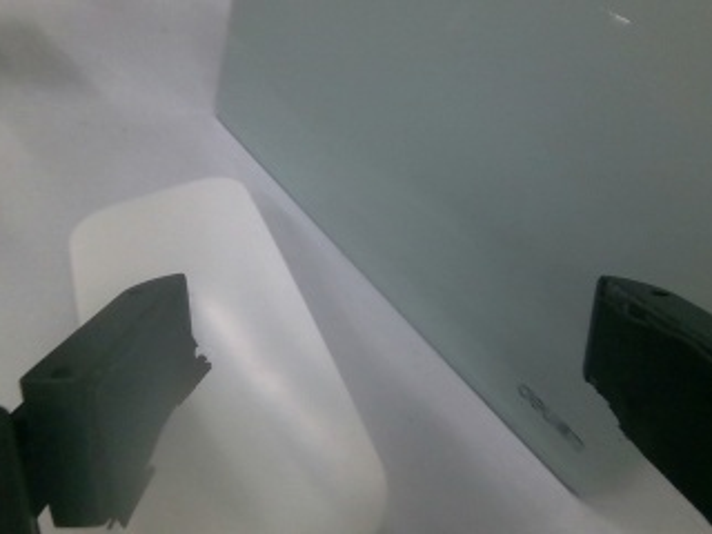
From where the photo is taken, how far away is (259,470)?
0.454 ft

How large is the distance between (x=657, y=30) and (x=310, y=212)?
0.418 feet

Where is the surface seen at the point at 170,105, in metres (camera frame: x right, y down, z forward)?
(-0.092, -0.080, 0.236)

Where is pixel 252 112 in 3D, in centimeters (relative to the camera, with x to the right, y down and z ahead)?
(-4.5, -6.7, 20.8)

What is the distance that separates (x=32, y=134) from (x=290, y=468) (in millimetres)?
195

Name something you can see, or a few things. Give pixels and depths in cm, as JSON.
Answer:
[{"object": "panel", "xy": [541, 201], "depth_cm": 12.3}]

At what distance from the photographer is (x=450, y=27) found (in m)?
0.130

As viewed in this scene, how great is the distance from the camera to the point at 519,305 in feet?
0.443

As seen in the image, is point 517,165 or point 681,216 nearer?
point 681,216

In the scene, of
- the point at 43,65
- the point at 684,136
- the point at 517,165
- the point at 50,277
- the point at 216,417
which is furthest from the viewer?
the point at 43,65

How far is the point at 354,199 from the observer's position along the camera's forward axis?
0.568ft

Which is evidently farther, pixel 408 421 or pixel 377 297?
pixel 377 297

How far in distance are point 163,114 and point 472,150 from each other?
16.5 cm

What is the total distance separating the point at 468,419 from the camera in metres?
0.151

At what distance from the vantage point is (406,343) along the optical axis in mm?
165

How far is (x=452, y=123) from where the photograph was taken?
0.136 meters

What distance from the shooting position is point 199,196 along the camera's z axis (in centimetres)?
18.7

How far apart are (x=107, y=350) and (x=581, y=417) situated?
11.8 centimetres
